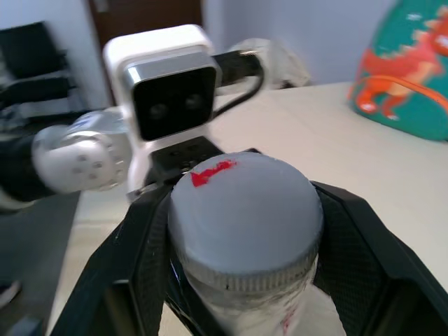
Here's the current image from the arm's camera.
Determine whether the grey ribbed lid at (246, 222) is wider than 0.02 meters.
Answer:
Yes.
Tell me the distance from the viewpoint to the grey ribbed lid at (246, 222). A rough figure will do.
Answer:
Roughly 8 centimeters.
